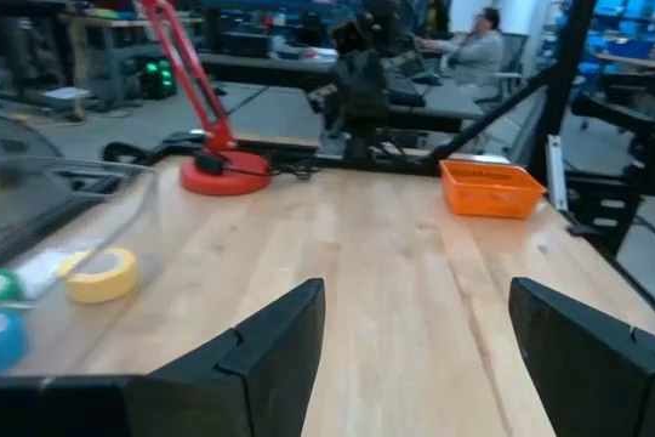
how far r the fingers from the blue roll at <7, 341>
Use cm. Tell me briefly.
About 36.2cm straight-line.
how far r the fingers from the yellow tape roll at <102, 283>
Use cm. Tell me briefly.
About 37.7cm straight-line.
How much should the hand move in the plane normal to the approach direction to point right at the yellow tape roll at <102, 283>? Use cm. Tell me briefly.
You'd move 27.3cm to the left and 12.4cm down.
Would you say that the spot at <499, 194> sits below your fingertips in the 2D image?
No.
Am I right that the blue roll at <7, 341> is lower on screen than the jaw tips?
Yes.
